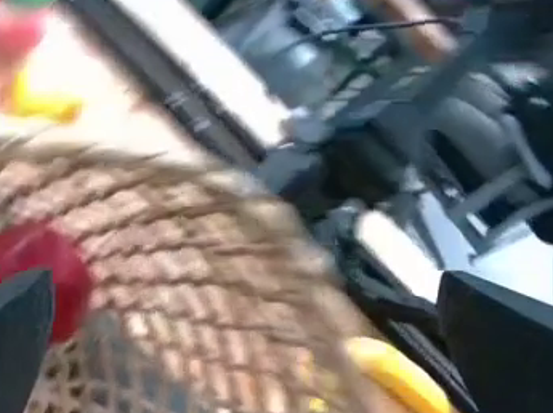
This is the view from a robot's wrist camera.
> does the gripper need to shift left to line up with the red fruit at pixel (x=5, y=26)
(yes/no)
Yes
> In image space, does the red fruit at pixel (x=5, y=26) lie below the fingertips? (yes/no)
No
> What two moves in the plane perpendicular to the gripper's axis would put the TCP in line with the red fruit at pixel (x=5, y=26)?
18.9 cm to the left / 4.8 cm up
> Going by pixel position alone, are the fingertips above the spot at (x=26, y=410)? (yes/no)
Yes
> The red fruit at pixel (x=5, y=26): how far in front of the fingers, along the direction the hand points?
Approximately 37.5 cm
